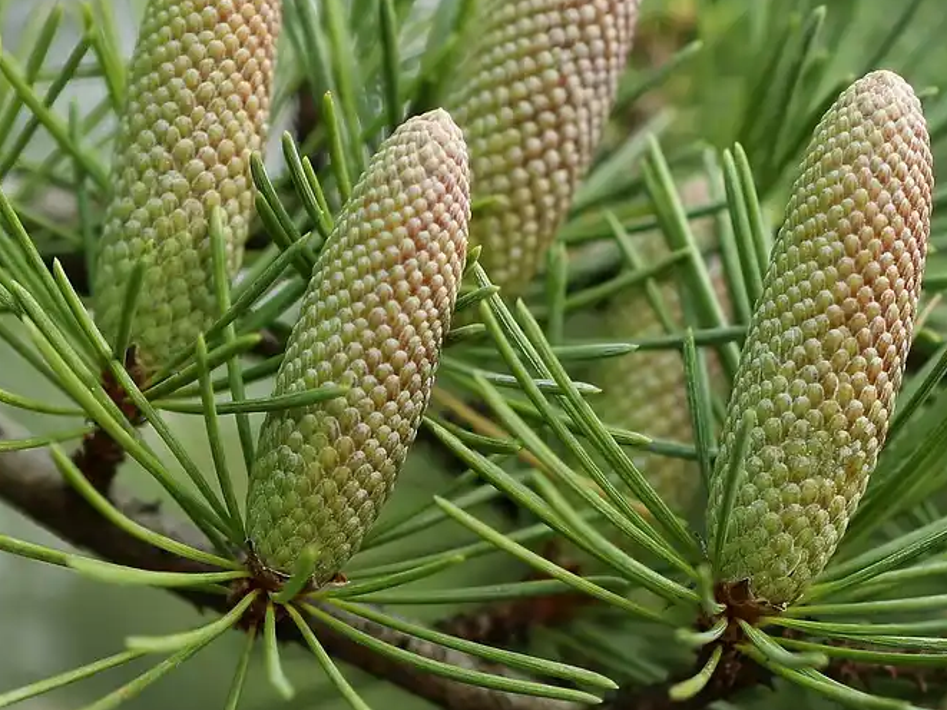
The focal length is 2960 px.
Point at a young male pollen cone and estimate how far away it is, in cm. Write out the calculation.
Position in the image: (827, 344)
Opposite edges: (761, 601), (893, 75)
Span in pixels = √((893 − 761)² + (601 − 75)²) = 542 px
Actual span ≈ 3.9 cm
Depth = focal length × actual span / span in pixels = 2960 × 3.9 / 542 = 21.3 cm
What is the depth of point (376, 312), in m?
0.21
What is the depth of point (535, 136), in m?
0.24
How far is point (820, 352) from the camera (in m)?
0.21
